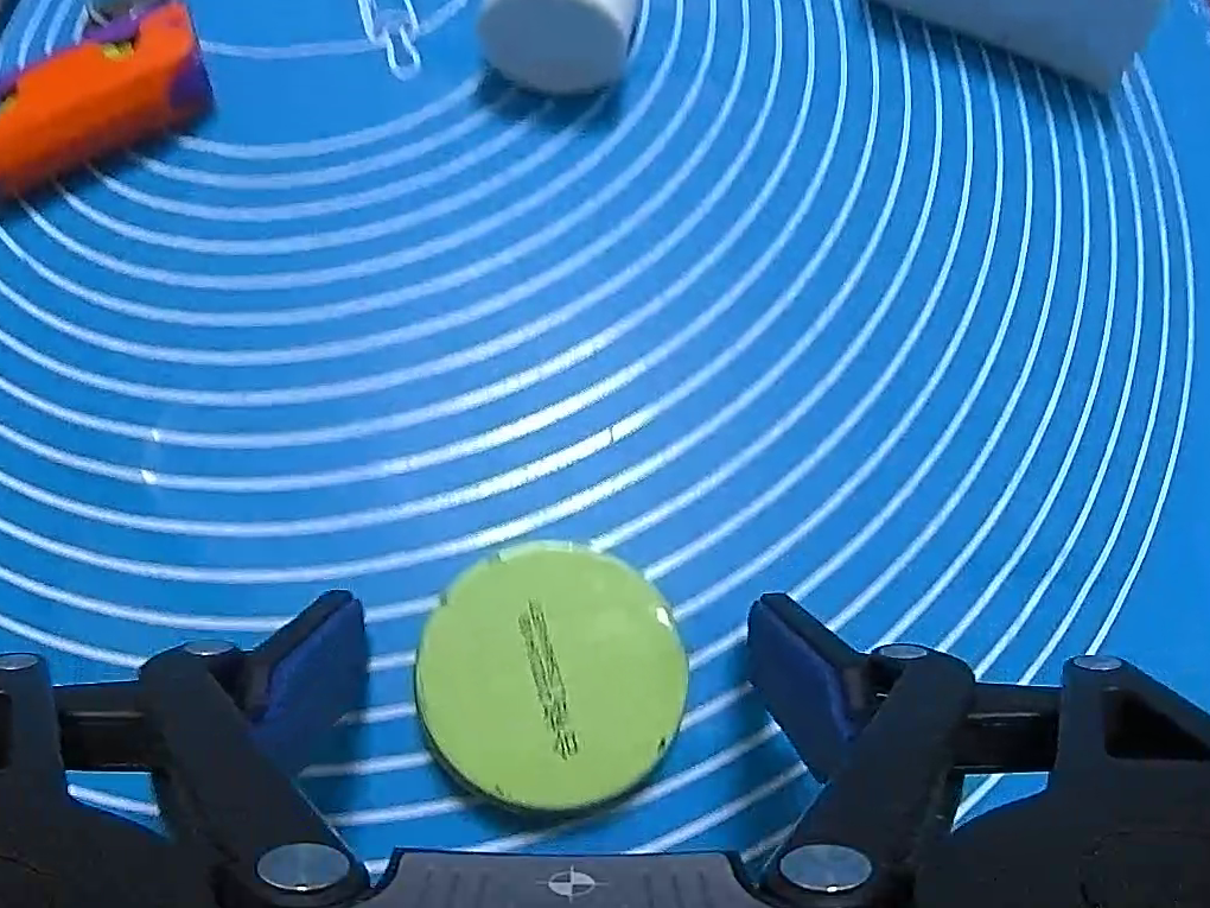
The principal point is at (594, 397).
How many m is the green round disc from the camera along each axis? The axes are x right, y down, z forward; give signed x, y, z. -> (-0.002, 0.045, 0.153)
